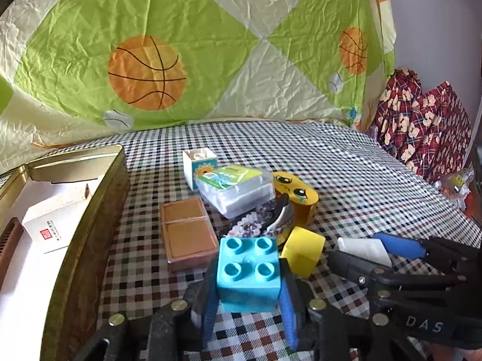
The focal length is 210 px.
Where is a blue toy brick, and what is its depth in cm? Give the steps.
Pixel: (247, 275)
Edge pixels: (217, 274), (279, 274)
Size in pixels = 279 - 217 = 62 px
True size ≈ 3.1 cm
Depth = focal length × true size / size in pixels = 210 × 3.1 / 62 = 10.5 cm
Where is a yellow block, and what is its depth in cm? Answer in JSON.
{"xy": [303, 249], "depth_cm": 15.4}
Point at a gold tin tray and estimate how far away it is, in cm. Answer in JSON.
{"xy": [86, 241], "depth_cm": 11.6}
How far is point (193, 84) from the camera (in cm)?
35.5
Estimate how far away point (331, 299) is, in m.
0.148
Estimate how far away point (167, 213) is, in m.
0.183
